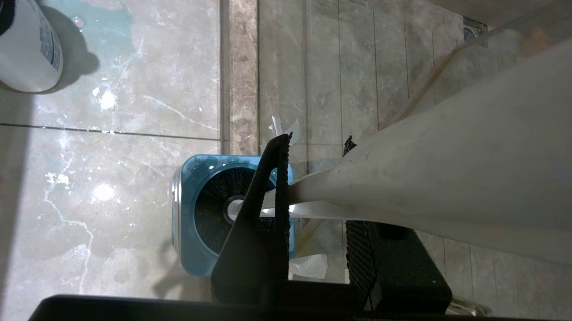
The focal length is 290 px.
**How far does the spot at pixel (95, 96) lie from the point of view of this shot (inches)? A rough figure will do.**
Close to 14 in.

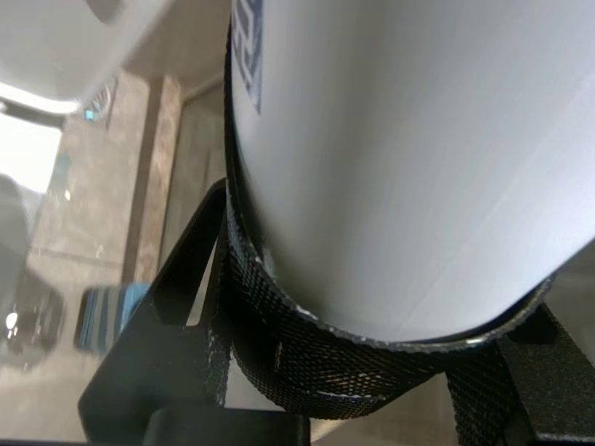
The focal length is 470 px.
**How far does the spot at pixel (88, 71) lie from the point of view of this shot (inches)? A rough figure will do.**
Close to 12 in.

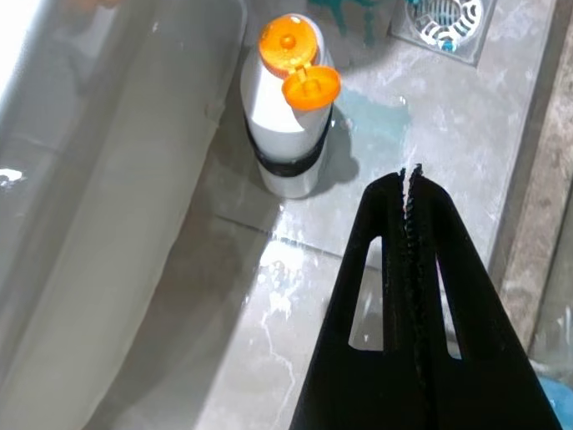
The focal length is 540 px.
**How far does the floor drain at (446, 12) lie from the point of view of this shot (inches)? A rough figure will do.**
Close to 22 in.

